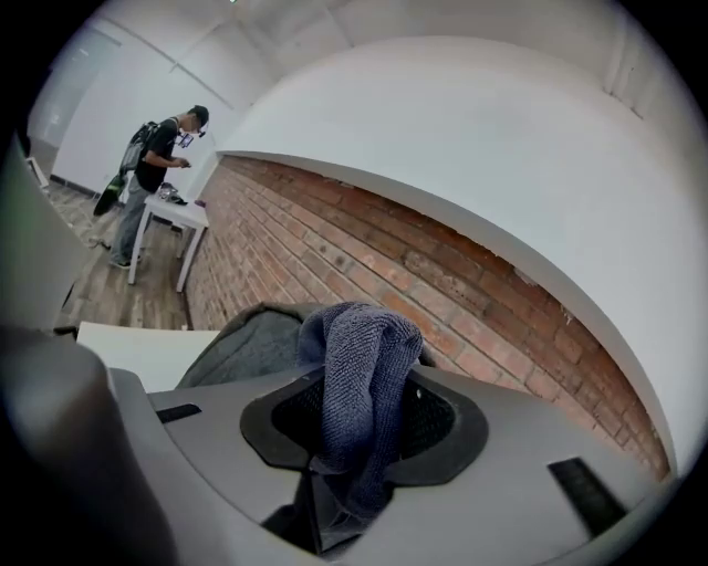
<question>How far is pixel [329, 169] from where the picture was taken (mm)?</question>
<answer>Approx. 471 millimetres.</answer>
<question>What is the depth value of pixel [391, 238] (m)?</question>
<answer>Approx. 0.452 metres.</answer>
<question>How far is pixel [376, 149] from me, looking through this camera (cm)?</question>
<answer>Approx. 34.7 centimetres.</answer>
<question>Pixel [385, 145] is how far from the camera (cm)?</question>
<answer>Approx. 33.7 centimetres.</answer>
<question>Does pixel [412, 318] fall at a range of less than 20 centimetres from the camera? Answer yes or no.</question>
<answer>No.</answer>
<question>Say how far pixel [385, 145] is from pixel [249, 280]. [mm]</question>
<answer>Approx. 749 millimetres.</answer>
